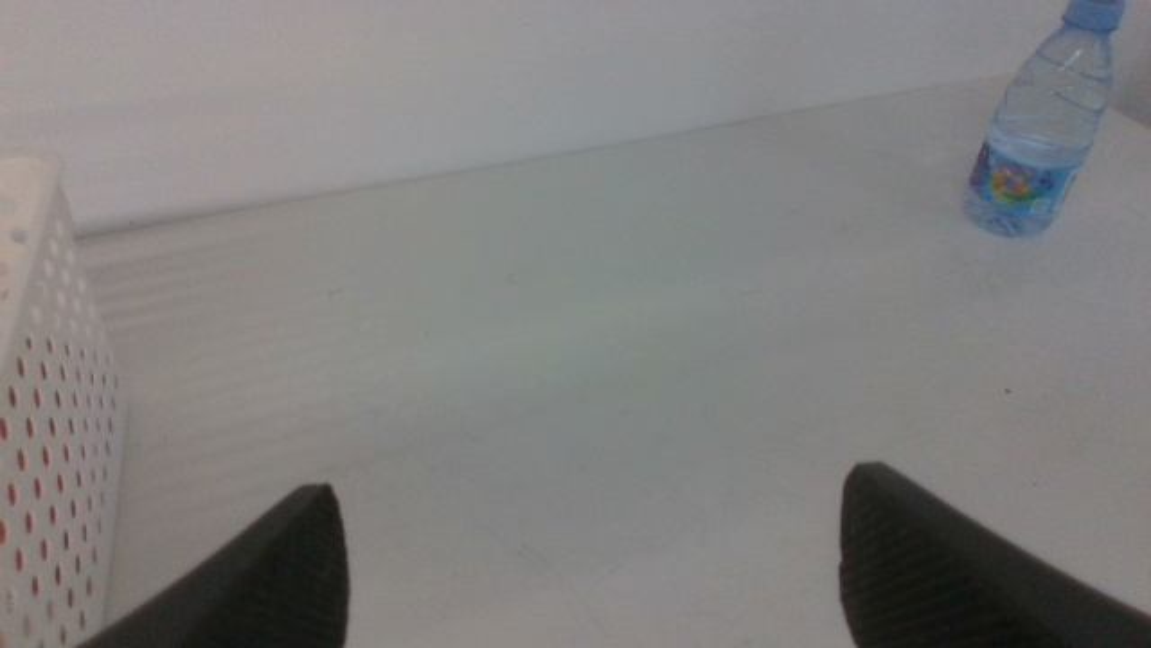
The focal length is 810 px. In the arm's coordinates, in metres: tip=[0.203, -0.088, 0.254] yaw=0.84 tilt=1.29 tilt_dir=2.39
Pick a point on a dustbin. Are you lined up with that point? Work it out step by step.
Dustbin: at (45, 414)
Spot straight below the gripper: below the picture
Offset right in the picture ~ -0.203 m
Offset up in the picture ~ 0.156 m
Picture right, in the arm's axes = (cos(yaw), sin(yaw)) = (cos(0.84), sin(0.84)) = (0.667, 0.745)
Picture up, in the arm's axes = (-sin(yaw), cos(yaw)) = (-0.745, 0.667)
Move = offset right * picture right + offset up * picture up = -0.203 * (0.667, 0.745) + 0.156 * (-0.745, 0.667) = (-0.252, -0.047) m
New position = tip + move = (0.203, -0.088) + (-0.252, -0.047) = (-0.049, -0.135) m
Distance to move = sqrt((-0.252)**2 + (-0.047)**2) = 0.256 m
Lined up (within 0.02 m)? 0.256 >= 0.02, so no
